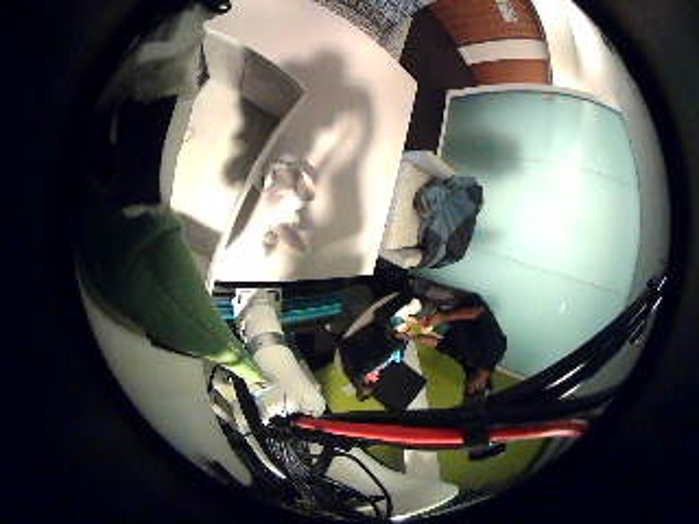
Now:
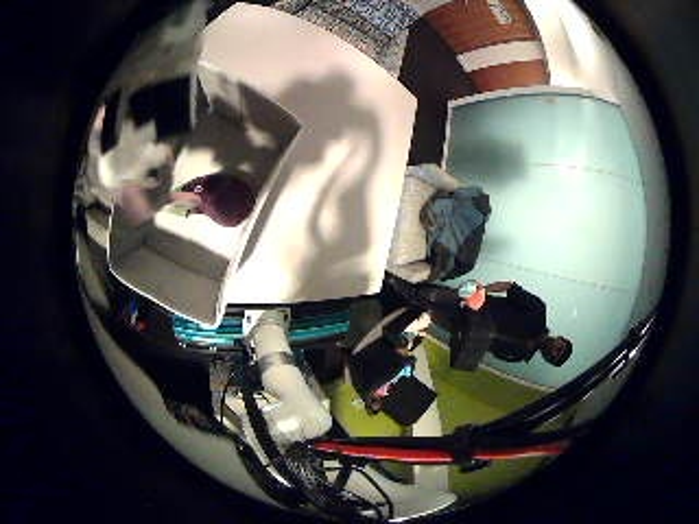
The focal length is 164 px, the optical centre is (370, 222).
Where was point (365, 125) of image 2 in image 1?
[363, 106]
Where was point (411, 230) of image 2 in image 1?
[405, 215]
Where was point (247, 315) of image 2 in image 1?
[238, 294]
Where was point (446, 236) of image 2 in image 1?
[438, 224]
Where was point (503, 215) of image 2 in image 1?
[496, 207]
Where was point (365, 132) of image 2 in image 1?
[363, 113]
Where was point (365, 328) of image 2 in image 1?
[357, 312]
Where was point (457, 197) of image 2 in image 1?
[451, 186]
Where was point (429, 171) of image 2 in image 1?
[424, 158]
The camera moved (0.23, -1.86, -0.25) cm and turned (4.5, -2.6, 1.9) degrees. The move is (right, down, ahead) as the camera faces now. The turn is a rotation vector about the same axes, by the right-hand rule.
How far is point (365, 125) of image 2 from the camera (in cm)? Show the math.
In image 1: (363, 106)
Lens distortion: too large to triangulate
Estimated depth ≈ 45.5 cm
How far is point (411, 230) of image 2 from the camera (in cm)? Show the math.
In image 1: (405, 215)
Lens distortion: small
Without the rotation = (405, 215) rotated by (-4.5, 2.6, -1.9) degrees = (413, 227)
Shift in y = 227 − 230 = -3 px, too small to triangulate
Estimated depth ≈ 117.3 cm
